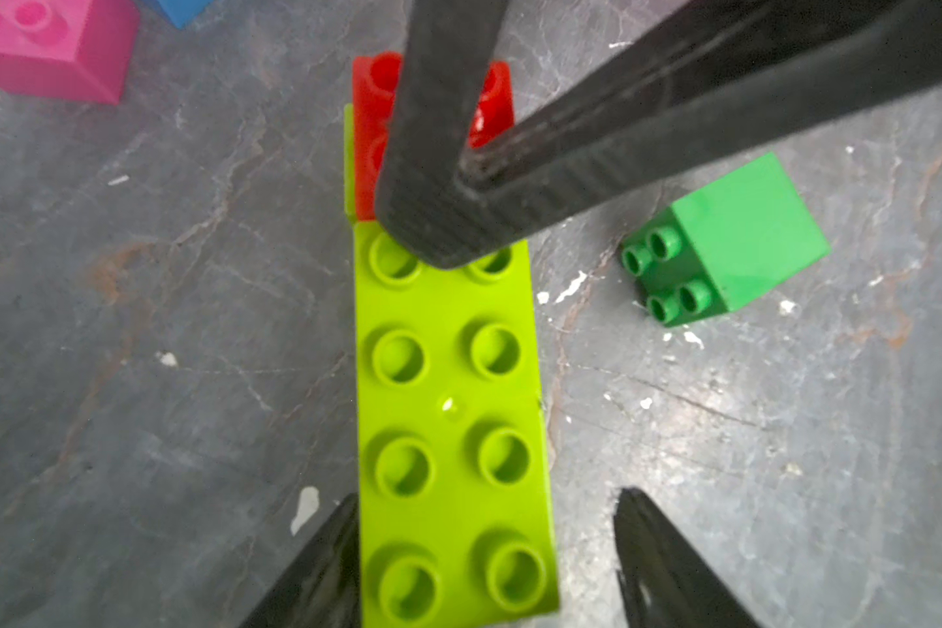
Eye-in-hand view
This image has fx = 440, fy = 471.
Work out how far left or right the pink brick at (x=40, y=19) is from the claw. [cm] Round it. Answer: left: 12 centimetres
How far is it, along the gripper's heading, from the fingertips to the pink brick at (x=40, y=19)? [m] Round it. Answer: 0.07 metres
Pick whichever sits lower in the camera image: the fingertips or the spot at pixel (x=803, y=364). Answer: the fingertips
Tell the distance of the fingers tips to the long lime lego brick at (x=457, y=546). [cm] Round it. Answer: 3 centimetres
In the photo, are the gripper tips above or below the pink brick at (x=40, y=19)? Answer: below
